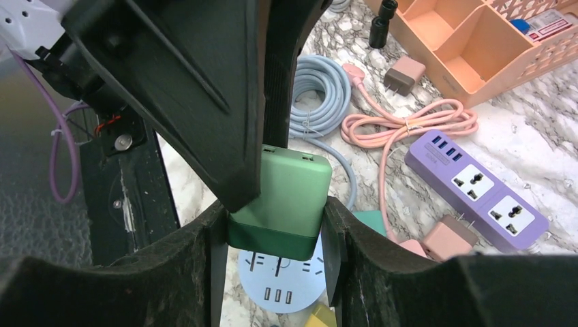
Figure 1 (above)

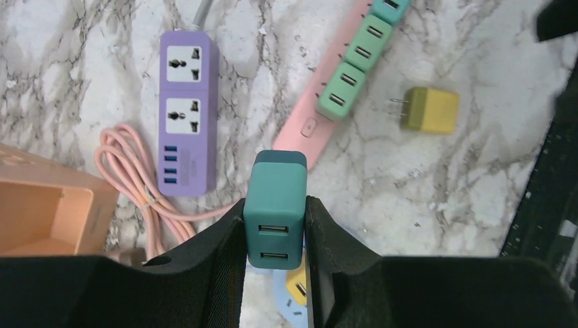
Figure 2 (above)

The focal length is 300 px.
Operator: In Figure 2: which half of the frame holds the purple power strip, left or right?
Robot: Left
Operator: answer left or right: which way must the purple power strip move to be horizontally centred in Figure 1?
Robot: Left
